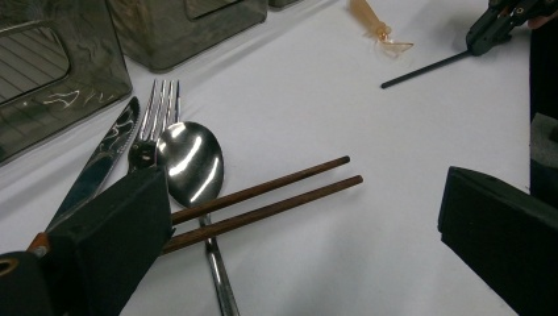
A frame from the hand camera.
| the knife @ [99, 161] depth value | 0.159 m |
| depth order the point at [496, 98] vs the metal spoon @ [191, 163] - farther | The point at [496, 98] |
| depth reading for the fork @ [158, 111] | 0.195 m |
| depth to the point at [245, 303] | 0.124 m |
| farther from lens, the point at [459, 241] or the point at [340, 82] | The point at [340, 82] |
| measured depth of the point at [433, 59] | 0.296 m |
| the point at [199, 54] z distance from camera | 0.246 m |
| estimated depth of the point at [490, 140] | 0.221 m |
